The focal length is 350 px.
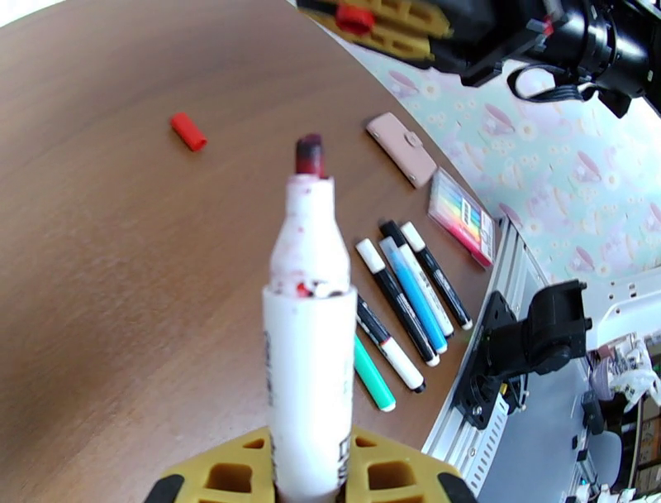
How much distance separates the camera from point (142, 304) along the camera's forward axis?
0.712 feet

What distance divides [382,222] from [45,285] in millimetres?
328

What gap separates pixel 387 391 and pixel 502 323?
24.5 centimetres

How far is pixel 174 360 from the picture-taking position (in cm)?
21.5

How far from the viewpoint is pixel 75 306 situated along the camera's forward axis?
0.623 feet

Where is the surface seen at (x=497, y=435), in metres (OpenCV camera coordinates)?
(0.231, 0.218, 0.350)

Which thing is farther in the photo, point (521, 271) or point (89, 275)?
point (521, 271)

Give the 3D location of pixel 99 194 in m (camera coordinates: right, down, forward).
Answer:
(-0.165, -0.051, 0.225)

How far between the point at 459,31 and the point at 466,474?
397 millimetres

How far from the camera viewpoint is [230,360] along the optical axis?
236mm

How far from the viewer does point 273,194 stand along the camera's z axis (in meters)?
0.312

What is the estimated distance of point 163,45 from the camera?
1.023ft

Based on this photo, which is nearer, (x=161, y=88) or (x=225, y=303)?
(x=225, y=303)

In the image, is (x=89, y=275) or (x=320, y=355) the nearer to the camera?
(x=320, y=355)

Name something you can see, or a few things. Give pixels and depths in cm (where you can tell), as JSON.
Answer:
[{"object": "red cap", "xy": [355, 16]}, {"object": "white marker", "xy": [311, 365], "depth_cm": 5.1}]

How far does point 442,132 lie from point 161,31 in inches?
19.55

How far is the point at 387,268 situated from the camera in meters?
0.334

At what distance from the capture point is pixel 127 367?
19.6 cm
